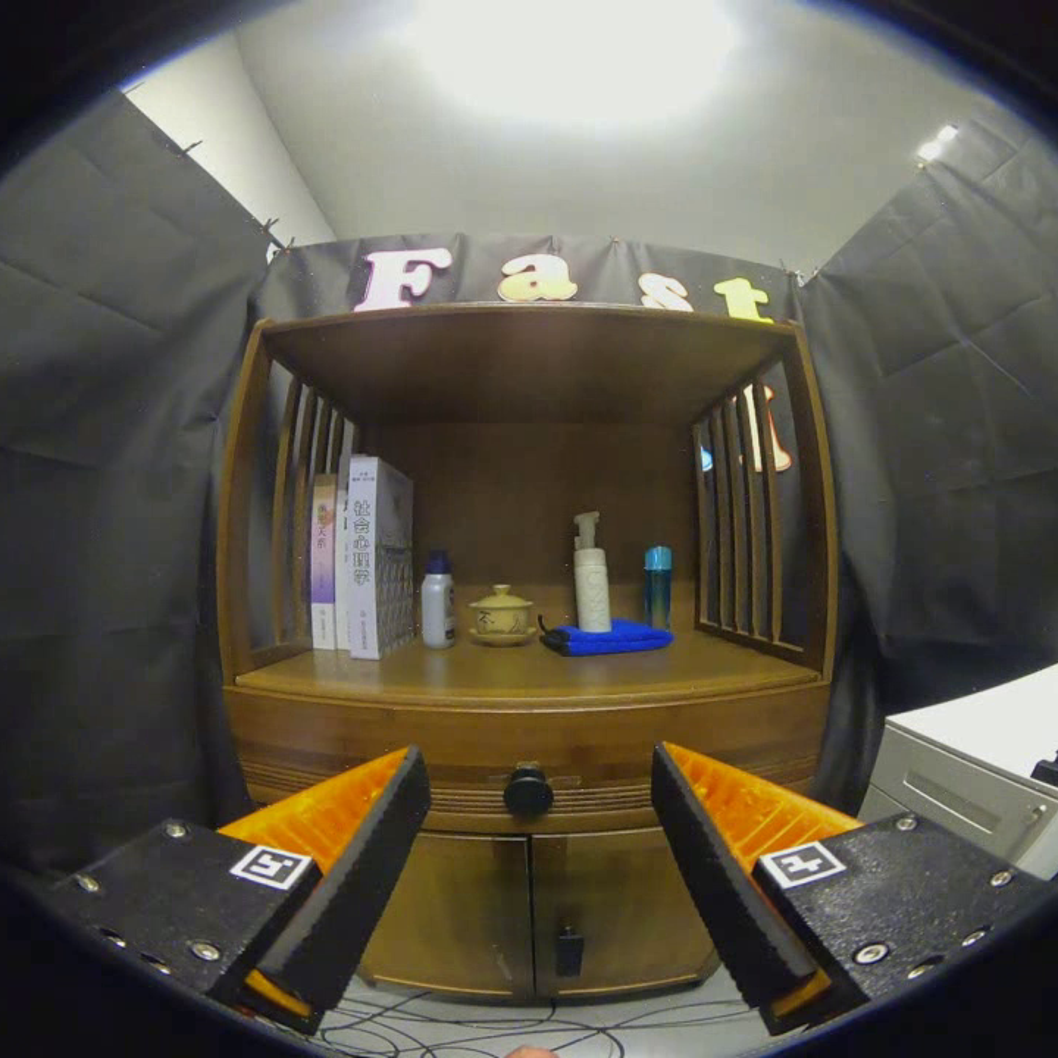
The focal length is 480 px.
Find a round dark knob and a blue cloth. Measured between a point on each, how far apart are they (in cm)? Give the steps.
Round dark knob: pixel (528, 791), depth ≈ 30.9 cm
Blue cloth: pixel (632, 637), depth ≈ 56.2 cm
Gap in the image plane ≈ 14.5 cm
Depth gap = 56.2 − 30.9 = 25.3 cm
Straight-line distance = √(gap in the image plane² + depth gap²) = √(14.5² + 25.3²) = 29.2 cm
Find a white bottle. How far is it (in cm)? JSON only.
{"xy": [592, 575], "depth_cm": 64.1}
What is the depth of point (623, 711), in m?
0.36
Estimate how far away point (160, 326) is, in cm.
79.2
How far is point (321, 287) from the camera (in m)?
1.26
